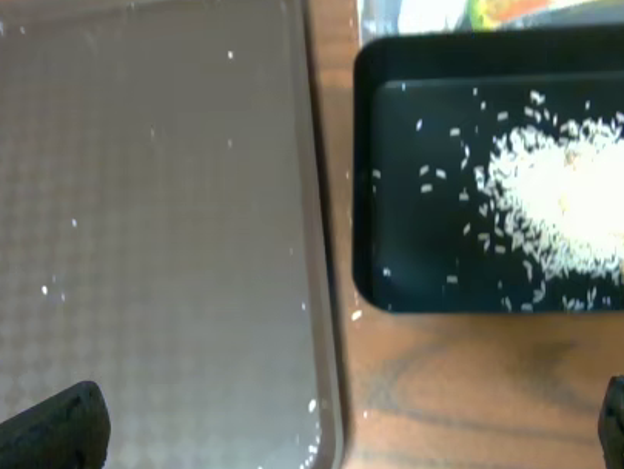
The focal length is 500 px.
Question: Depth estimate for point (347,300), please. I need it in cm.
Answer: Depth: 31.8 cm.

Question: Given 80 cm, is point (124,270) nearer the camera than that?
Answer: Yes.

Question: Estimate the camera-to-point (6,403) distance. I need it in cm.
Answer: Maybe 33.3 cm.

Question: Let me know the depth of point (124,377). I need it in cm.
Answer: 32.5 cm.

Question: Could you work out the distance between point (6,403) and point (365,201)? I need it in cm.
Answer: Best guess: 26.8 cm.

